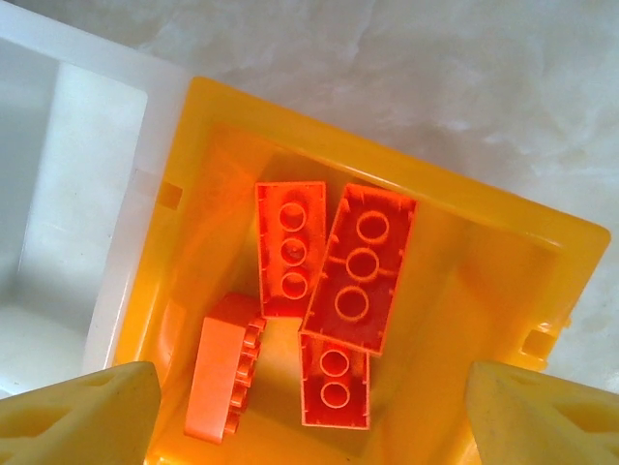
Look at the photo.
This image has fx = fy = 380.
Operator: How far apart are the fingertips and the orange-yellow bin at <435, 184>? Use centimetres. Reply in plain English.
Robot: Measured from the fingertips, the orange-yellow bin at <435, 184> is 6.0 cm away.
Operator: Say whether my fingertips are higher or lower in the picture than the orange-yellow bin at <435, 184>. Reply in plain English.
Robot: The fingertips are lower in the picture.
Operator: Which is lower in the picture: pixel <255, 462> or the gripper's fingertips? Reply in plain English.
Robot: Pixel <255, 462> is lower in the picture.
